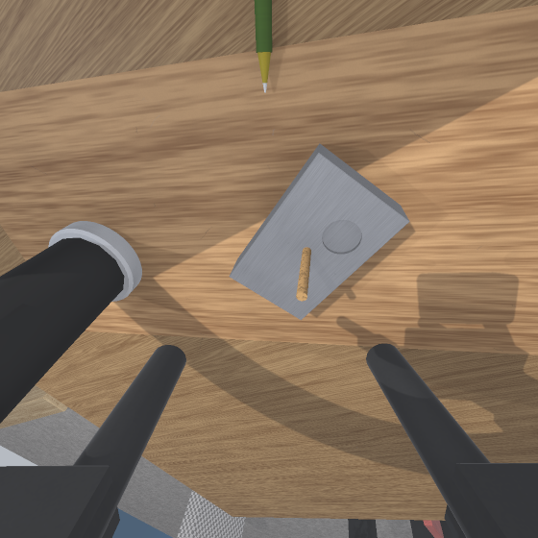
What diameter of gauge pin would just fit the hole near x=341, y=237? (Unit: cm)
2.9
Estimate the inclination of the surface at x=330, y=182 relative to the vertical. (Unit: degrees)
90
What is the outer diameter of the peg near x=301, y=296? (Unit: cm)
0.7
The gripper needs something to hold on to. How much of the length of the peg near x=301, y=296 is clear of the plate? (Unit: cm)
5.6
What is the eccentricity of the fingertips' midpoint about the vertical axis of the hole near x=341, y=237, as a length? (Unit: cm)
3.3
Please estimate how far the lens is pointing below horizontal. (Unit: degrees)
54
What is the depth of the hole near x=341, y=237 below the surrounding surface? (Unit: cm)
0.3
